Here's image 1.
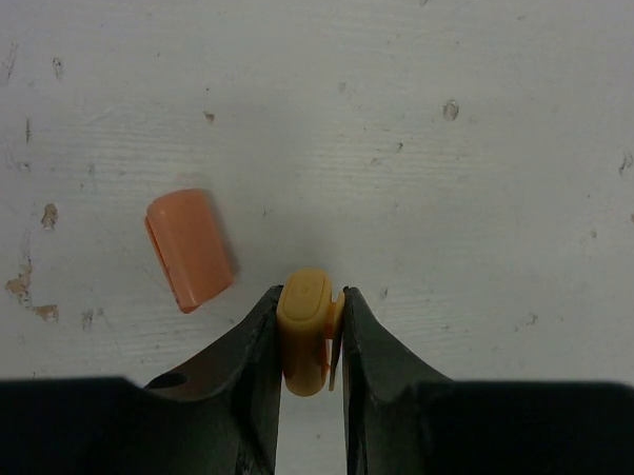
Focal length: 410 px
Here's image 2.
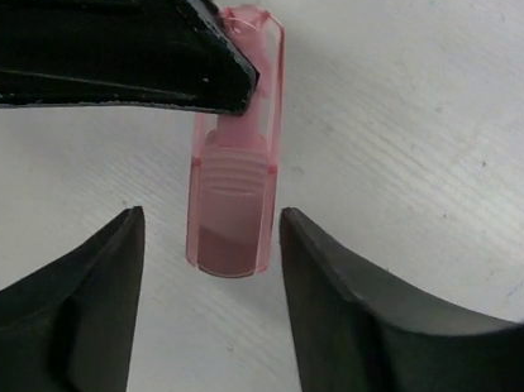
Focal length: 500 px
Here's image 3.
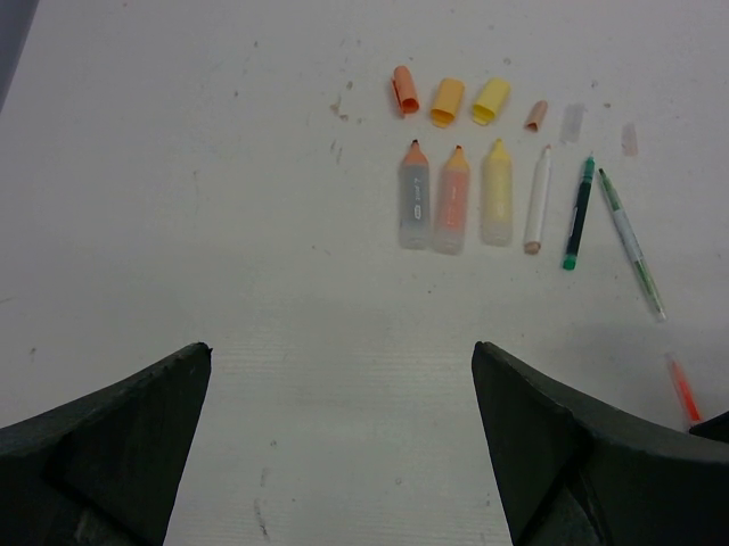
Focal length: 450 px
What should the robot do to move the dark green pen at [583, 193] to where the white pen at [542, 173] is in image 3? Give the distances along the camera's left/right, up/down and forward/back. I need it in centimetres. left 3 cm; up 2 cm; forward 1 cm
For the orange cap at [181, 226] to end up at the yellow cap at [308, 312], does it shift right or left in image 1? right
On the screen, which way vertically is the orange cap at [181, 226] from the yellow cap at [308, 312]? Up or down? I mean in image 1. up
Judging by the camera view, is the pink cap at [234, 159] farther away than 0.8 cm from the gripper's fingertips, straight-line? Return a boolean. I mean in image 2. true
